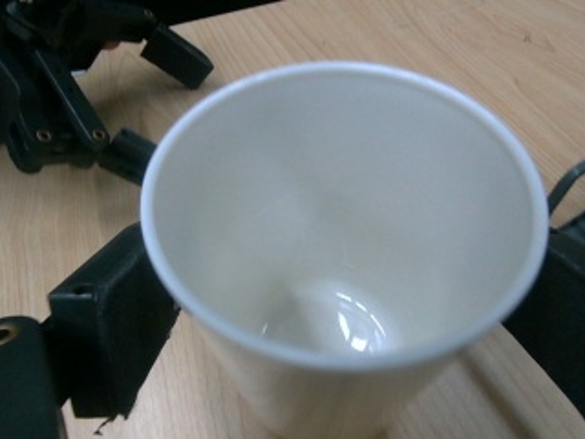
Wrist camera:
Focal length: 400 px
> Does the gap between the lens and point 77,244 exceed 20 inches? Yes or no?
no
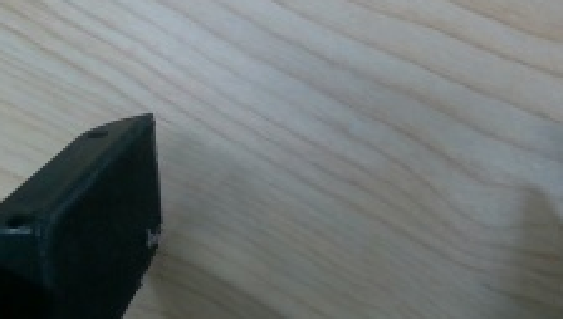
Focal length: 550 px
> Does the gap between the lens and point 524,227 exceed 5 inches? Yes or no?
no
